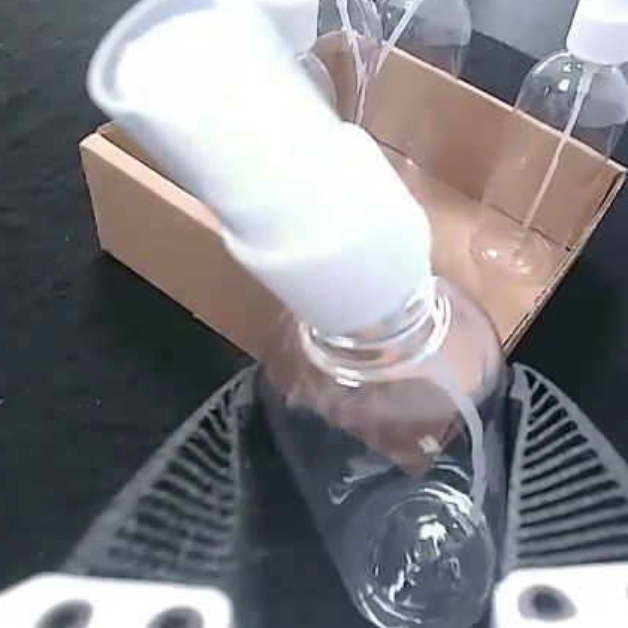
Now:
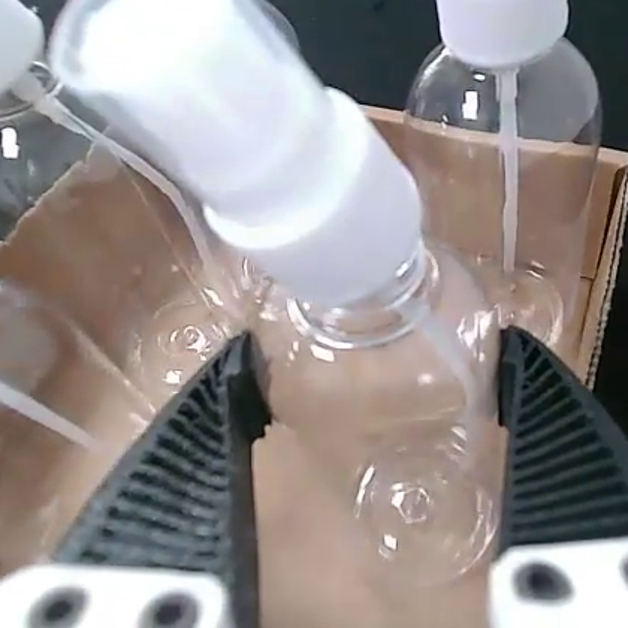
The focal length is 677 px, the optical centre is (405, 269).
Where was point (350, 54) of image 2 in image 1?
hidden
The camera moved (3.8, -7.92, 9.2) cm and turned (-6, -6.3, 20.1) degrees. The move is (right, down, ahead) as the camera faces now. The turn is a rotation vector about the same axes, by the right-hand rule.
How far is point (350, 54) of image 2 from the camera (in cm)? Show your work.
Same point in image 1: hidden, so can't triangulate
Depth ≈ 30.6 cm
